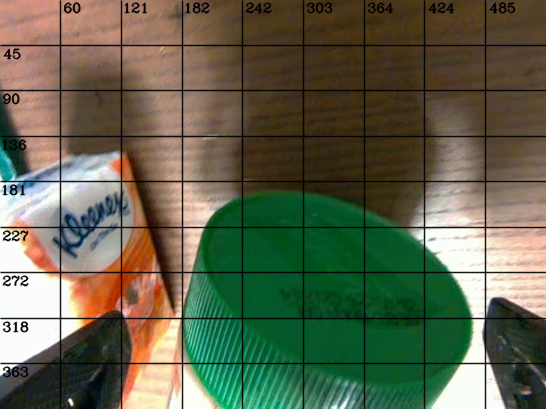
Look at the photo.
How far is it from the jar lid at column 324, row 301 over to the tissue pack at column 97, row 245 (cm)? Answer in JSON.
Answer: {"answer_cm": 6.8}
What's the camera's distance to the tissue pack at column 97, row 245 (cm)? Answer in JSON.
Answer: {"answer_cm": 10.6}
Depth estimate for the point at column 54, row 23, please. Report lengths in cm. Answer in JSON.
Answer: {"answer_cm": 11.4}
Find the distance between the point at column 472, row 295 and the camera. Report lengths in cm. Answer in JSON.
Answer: {"answer_cm": 12.1}
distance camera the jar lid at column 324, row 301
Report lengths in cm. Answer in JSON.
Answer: {"answer_cm": 7.6}
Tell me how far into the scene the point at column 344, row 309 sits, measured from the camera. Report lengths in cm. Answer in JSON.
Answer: {"answer_cm": 7.5}
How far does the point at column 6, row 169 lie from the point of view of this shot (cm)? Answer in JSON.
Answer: {"answer_cm": 13.3}
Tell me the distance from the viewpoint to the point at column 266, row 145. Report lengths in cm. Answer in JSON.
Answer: {"answer_cm": 11.5}
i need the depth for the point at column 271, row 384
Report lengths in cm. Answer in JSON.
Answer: {"answer_cm": 6.7}
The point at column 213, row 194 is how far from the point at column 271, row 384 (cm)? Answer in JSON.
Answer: {"answer_cm": 7.2}
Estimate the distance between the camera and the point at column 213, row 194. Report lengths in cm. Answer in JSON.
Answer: {"answer_cm": 12.7}
